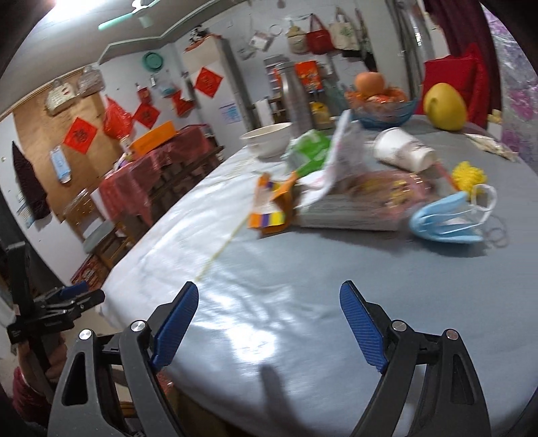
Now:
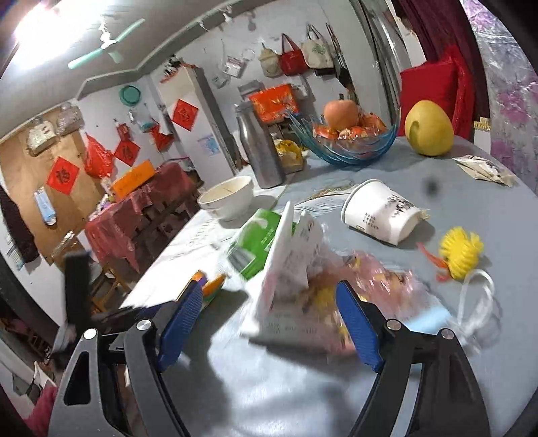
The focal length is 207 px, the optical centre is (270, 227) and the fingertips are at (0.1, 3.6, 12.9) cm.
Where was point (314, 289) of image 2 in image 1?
[358, 186]
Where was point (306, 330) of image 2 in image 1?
[357, 208]
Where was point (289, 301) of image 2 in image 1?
[339, 193]
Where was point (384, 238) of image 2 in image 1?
[407, 167]
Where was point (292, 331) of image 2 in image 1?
[346, 208]
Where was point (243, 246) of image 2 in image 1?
[301, 150]
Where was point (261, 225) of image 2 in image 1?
[314, 138]
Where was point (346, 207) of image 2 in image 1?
[376, 143]
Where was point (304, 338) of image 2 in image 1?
[357, 212]
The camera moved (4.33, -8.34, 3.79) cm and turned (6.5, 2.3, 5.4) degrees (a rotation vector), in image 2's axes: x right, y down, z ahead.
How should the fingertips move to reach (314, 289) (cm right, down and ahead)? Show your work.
In image 1: (358, 186)
Lens distortion: too large to triangulate
Depth ≈ 16.8 cm
Right of the camera ≈ 3.7 cm
Down from the camera ≈ 5.2 cm
From the fingertips = (right, down, depth) - fingertips = (3.7, 5.2, 16.8) - (0.1, 3.6, 12.9) = (3.6, 1.6, 3.9) cm
Is that point where the fingertips would close? no
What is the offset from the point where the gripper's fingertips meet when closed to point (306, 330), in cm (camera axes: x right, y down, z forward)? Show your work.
In image 1: (357, 208)
Lens distortion: too large to triangulate
Depth ≈ 14.4 cm
Right of the camera ≈ 2.8 cm
Down from the camera ≈ 7.9 cm
From the fingertips = (right, down, depth) - fingertips = (2.8, 7.9, 14.4) - (0.1, 3.6, 12.9) = (2.7, 4.3, 1.5) cm
Is that point where the fingertips would close? no
